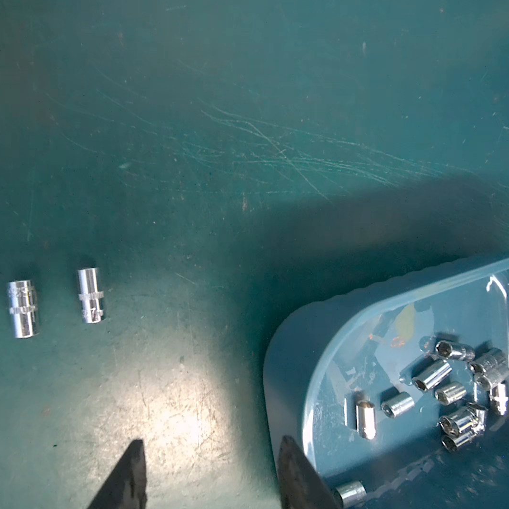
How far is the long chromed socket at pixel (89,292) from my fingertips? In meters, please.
0.091 meters in a straight line.
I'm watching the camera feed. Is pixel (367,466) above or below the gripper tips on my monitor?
Pixel (367,466) appears below the gripper tips in the frame.
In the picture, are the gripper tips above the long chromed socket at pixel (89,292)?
No.
